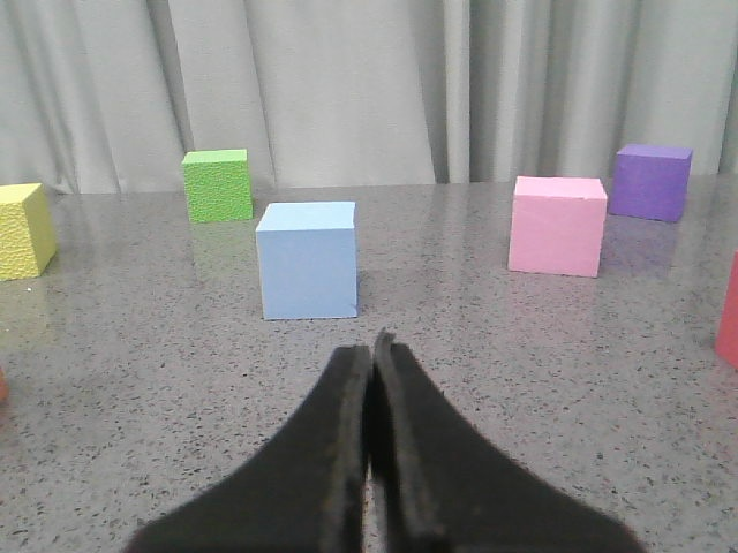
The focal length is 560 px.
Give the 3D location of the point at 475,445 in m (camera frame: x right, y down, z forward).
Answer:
(0.015, 0.027, 0.078)

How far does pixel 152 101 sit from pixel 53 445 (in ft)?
1.572

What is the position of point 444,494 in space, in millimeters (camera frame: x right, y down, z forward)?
(8, 28, 65)

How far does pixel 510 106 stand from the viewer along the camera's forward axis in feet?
2.240

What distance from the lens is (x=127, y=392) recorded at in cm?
28.9

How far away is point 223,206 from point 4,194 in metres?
0.181

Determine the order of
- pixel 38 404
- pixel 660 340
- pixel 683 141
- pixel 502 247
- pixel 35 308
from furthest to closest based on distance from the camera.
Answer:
pixel 683 141 → pixel 502 247 → pixel 35 308 → pixel 660 340 → pixel 38 404

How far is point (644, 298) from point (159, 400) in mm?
304

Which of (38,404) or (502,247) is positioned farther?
(502,247)

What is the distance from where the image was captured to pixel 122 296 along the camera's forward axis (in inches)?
15.80

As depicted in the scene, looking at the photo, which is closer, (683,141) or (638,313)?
(638,313)

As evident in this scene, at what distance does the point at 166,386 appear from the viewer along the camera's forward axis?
29.3 cm

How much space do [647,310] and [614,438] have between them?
14.0 centimetres

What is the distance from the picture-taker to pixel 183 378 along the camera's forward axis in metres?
0.299

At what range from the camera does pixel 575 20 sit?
26.09 inches

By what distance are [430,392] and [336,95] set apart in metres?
0.607

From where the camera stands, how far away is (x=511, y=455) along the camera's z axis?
0.238 metres

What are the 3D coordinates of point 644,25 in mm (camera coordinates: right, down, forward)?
(325, -267, 676)

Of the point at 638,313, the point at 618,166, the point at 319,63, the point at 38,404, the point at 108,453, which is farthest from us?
the point at 319,63

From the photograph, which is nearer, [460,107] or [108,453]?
[108,453]

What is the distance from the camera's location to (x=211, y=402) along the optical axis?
27.9cm

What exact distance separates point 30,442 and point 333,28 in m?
0.525

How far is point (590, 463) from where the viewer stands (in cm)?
23.3
